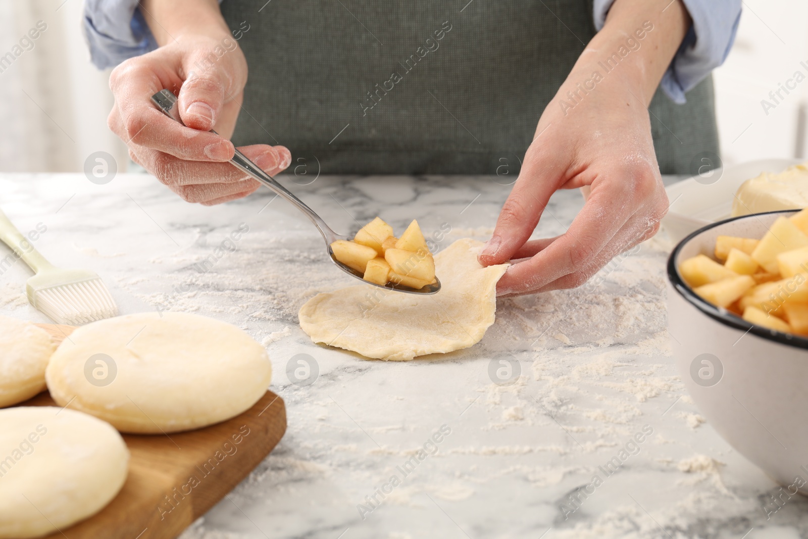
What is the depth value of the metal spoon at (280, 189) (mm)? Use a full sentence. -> The camera depth at the metal spoon at (280, 189) is 503 millimeters.
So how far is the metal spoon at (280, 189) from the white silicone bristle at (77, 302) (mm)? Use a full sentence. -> The Euclidean distance from the metal spoon at (280, 189) to the white silicone bristle at (77, 302) measures 122 millimeters.
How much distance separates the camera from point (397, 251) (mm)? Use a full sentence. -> The photo places point (397, 251) at a depth of 473 millimeters.
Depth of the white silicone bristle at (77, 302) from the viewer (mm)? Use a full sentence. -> The photo places the white silicone bristle at (77, 302) at a depth of 470 millimeters.
